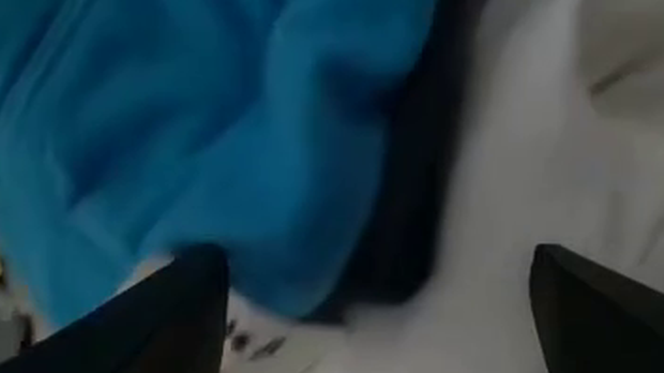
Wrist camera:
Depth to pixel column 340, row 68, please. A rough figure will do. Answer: Approx. 112 millimeters
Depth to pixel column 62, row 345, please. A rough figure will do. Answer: Approx. 67 millimeters
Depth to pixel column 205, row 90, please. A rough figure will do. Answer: Approx. 136 millimeters
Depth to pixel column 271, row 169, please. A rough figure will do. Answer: Approx. 119 millimeters
